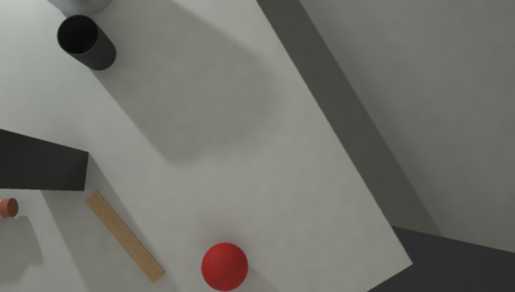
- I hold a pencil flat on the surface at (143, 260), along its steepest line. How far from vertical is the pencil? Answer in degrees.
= 90
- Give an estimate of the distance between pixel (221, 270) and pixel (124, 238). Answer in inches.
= 7.1
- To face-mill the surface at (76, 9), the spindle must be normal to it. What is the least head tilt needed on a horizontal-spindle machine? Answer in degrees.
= 4
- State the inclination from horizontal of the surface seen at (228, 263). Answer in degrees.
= 21
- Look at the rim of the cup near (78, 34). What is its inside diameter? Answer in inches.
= 2.4
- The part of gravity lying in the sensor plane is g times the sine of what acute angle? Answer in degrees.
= 7
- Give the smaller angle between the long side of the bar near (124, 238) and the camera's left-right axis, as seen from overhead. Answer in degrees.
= 48
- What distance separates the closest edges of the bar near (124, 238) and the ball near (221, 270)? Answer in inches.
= 2.6
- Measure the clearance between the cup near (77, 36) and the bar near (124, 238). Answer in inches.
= 7.9
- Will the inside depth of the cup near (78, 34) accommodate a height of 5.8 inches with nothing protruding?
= No
